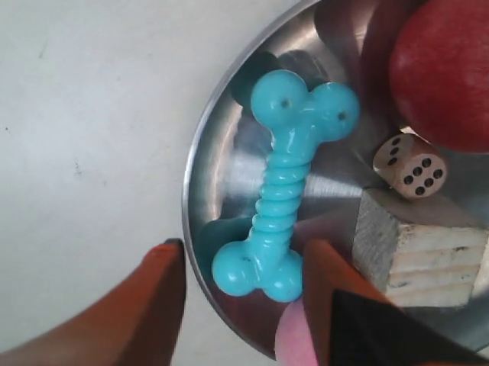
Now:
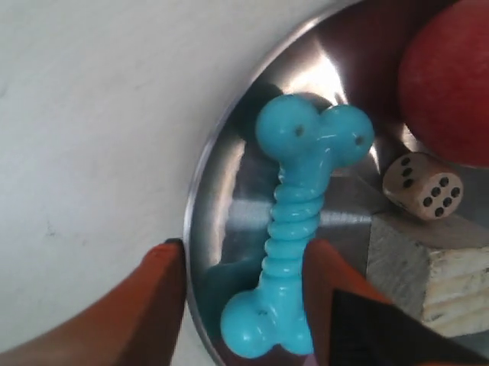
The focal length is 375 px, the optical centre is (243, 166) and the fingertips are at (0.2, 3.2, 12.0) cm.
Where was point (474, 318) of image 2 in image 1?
[441, 292]
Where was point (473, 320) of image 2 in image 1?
[440, 294]
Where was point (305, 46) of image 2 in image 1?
[301, 25]
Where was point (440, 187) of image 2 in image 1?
[422, 168]
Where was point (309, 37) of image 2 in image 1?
[306, 16]
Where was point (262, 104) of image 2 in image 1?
[260, 76]
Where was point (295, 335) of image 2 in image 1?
[274, 283]
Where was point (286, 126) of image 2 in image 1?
[275, 98]
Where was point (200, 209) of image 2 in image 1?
[199, 166]
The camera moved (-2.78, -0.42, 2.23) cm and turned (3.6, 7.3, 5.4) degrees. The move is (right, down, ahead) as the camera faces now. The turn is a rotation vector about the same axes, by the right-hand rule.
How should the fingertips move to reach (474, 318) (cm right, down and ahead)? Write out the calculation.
Match in image 1: (441, 292)
Lens distortion: small
Corrected for the turn = (441, 292) rotated by (-3.6, -7.3, -5.4) degrees = (398, 294)
Shift in x = 398 − 474 = -76 px
Pixels from centre = 398 − 243 = 155 px
Depth = (focal length × move right − pixels from centre × move ahead) / shift = (375 × (-2.78) − 155 × 2.23) / (-76) = (-1042.5 − 345.65) / (-76) = -1388.15 / (-76) = 18.3 cm
Right of the camera ≈ 11.1 cm
Down from the camera ≈ 7.4 cm
From the fingertips = (right, down, depth) − fingertips = (11.1, 7.4, 18.3) − (0.2, 3.2, 12.0) = (10.9, 4.2, 6.3) cm
Between the fingers? no
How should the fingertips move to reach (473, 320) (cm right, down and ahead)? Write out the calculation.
Match in image 1: (440, 294)
Lens distortion: small
Corrected for the turn = (440, 294) rotated by (-3.6, -7.3, -5.4) degrees = (398, 296)
Shift in x = 398 − 473 = -75 px
Pixels from centre = 398 − 243 = 155 px
Depth = (focal length × move right − pixels from centre × move ahead) / shift = (375 × (-2.78) − 155 × 2.23) / (-75) = (-1042.5 − 345.65) / (-75) = -1388.15 / (-75) = 18.5 cm
Right of the camera = (x − centre x) × depth / focal length = (473 − 243) × 18.5 / 375 = 11.3 cm
Down from the camera = (y − centre y) × depth / focal length = (320 − 166) × 18.5 / 375 = 7.6 cm
From the fingertips = (right, down, depth) − fingertips = (11.3, 7.6, 18.5) − (0.2, 3.2, 12.0) = (11.1, 4.4, 6.5) cm
Between the fingers? no
